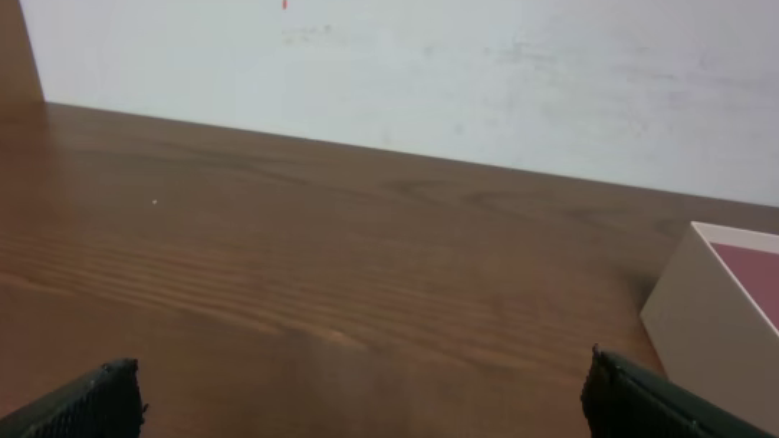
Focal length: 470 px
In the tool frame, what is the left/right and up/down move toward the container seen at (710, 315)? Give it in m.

0.220 m right / 0.109 m down

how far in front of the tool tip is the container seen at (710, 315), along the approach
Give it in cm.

15.9 cm

